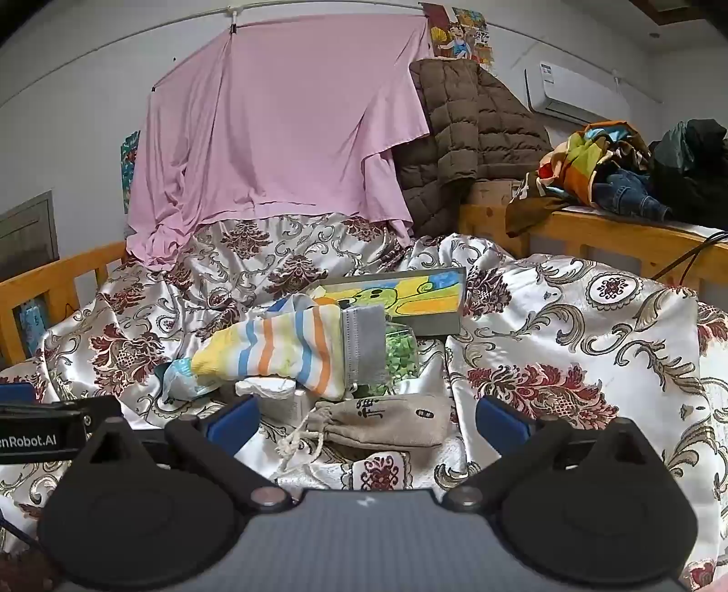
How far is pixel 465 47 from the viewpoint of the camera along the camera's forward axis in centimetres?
123.8

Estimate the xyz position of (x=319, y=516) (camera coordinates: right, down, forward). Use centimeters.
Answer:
(-0.8, 3.4, 5.1)

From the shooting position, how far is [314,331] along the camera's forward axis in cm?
39.4

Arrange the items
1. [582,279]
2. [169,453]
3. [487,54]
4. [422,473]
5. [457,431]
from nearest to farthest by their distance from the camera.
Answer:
[169,453] < [422,473] < [457,431] < [582,279] < [487,54]

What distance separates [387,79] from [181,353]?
1.143 meters

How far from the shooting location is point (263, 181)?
1.184 m

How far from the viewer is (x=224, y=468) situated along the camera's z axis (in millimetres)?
62

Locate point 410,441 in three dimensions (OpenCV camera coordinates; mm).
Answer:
(34, 101, 261)

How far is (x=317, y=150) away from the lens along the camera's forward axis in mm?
1237

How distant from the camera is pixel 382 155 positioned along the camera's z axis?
3.397ft

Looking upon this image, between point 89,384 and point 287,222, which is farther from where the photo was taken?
point 287,222

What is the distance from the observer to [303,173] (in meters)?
1.238

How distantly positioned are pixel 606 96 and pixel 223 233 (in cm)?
219.3

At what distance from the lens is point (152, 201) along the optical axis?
1134mm

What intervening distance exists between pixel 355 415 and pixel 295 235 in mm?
767

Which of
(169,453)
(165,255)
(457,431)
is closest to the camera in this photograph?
(169,453)

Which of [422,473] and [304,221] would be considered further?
[304,221]

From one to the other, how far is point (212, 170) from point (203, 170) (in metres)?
0.038

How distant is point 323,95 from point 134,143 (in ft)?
2.853

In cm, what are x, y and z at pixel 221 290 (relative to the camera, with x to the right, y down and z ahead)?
(-35.5, -6.3, 76.1)

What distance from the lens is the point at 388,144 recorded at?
3.321 ft

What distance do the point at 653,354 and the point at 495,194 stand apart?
699 mm
